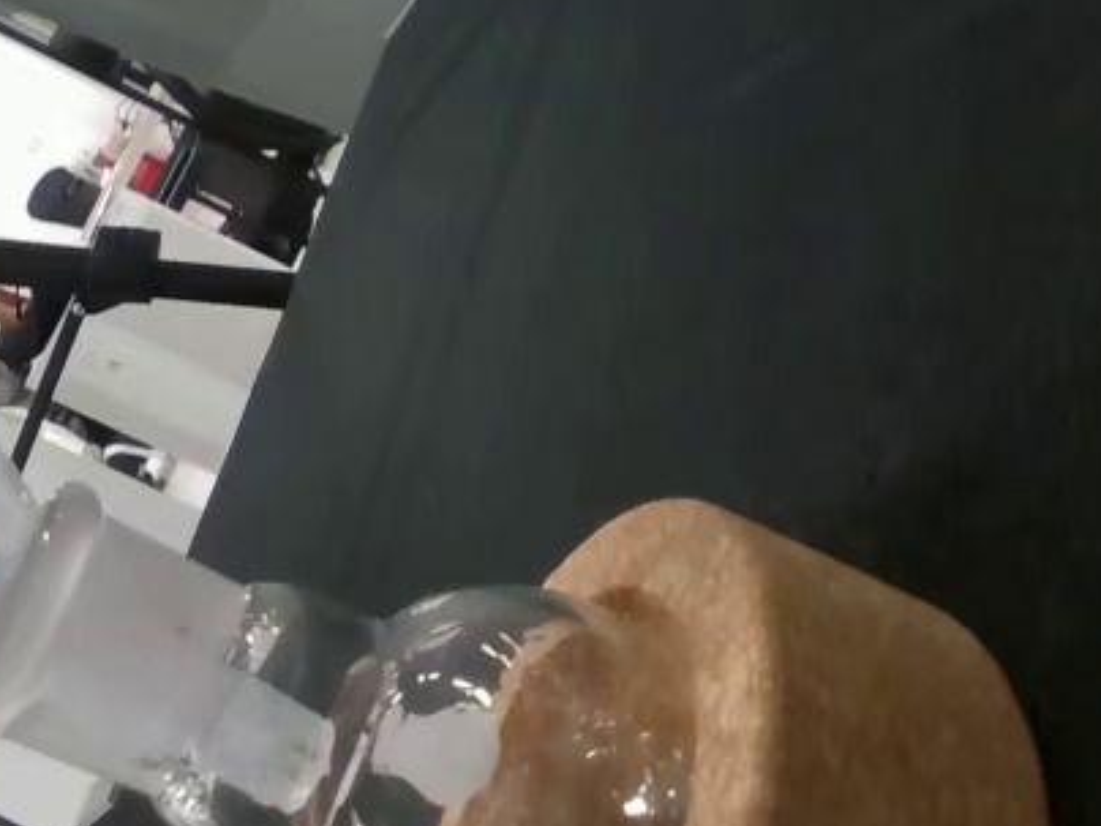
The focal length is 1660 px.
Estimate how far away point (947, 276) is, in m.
0.213
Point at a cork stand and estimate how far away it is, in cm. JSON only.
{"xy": [745, 723], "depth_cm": 14.8}
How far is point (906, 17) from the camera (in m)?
0.262
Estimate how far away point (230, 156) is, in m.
3.342
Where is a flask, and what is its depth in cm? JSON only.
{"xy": [393, 712], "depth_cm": 16.8}
